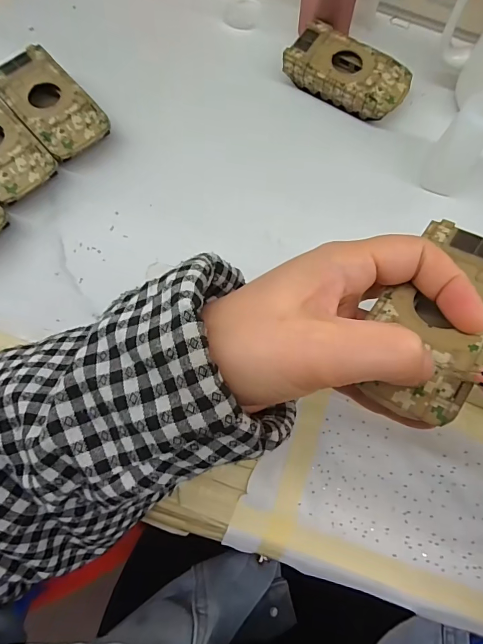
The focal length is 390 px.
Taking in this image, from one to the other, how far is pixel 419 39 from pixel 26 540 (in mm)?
468

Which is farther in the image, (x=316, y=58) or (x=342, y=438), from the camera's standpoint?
(x=316, y=58)

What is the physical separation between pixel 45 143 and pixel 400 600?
38.1 cm

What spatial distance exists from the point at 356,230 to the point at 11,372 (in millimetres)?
253

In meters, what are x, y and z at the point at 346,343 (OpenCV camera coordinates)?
(0.034, 0.007, 0.122)

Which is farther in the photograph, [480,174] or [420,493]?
[480,174]

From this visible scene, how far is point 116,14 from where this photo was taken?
354mm

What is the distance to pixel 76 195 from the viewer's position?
30.1 cm

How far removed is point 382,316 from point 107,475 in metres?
0.129

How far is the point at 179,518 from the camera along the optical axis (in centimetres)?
23.6

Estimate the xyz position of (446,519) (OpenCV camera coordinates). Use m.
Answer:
(0.127, 0.123, 0.228)

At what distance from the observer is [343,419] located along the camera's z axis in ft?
0.813

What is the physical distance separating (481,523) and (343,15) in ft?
1.291

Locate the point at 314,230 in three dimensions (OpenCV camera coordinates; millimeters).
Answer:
(59, -72, 306)

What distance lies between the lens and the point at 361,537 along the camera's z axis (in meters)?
0.226

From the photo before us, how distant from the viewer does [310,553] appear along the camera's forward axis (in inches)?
8.93

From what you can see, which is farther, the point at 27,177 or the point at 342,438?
the point at 27,177

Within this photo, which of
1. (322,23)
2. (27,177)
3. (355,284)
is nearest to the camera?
(355,284)

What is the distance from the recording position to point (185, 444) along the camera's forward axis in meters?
0.135

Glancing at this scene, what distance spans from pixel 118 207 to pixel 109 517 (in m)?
0.214

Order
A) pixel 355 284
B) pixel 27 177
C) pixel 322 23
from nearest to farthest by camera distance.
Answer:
pixel 355 284 < pixel 27 177 < pixel 322 23

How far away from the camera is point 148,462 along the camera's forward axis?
140 mm

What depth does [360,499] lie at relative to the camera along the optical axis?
233mm
